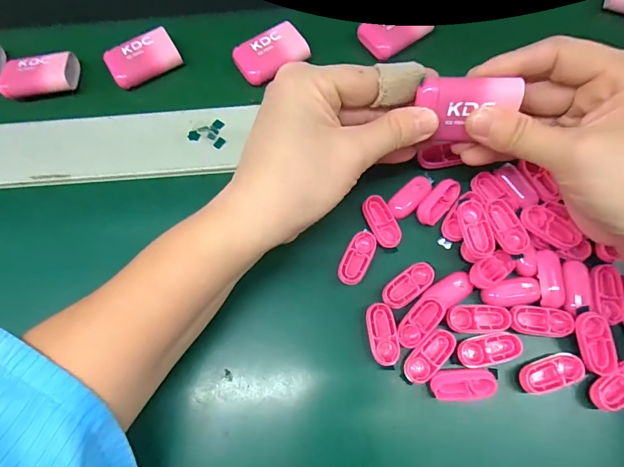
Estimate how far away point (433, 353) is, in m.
0.216
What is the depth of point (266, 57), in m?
0.284
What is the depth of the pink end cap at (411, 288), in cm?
22.9
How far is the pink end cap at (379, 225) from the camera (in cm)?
24.4
